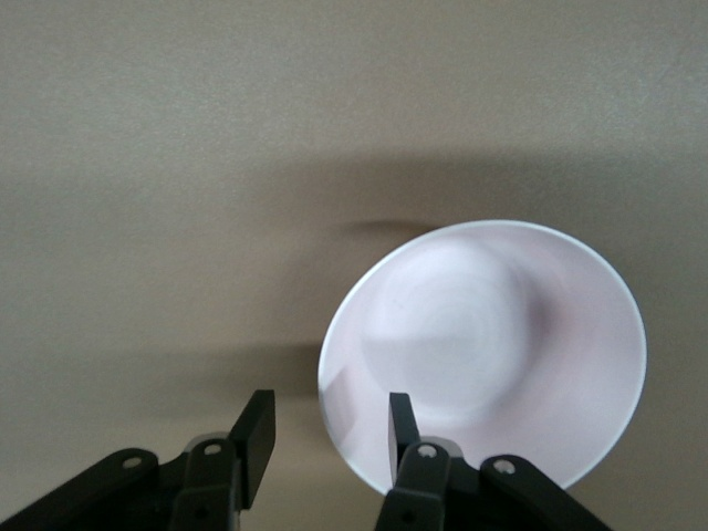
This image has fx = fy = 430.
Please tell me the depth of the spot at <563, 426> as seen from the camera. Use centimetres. About 17.9 centimetres from the camera.
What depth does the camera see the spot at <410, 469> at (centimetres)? The camera is 10.9 centimetres from the spot at <410, 469>.
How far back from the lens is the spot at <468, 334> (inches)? It's 7.7 inches away.
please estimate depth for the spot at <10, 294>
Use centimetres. The depth is 18.7 centimetres.
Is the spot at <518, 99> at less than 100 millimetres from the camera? No.
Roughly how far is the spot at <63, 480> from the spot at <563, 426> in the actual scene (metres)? My estimate is 0.237 metres.
